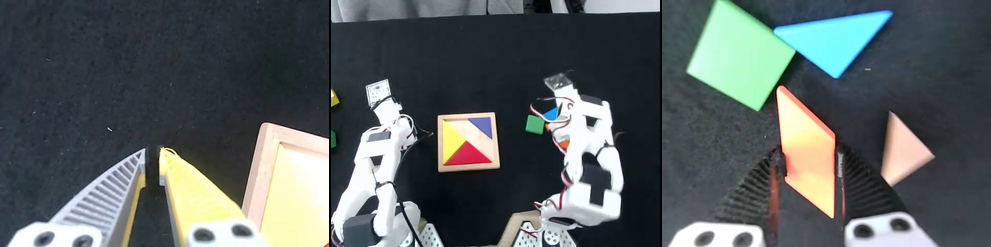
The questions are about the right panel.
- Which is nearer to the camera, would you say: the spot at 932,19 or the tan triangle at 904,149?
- The spot at 932,19.
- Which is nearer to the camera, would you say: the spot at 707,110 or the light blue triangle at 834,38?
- The light blue triangle at 834,38.
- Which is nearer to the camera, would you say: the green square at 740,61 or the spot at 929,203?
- The green square at 740,61.
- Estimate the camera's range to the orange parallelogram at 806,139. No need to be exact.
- 12cm.
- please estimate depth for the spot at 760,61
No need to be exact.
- 11cm.
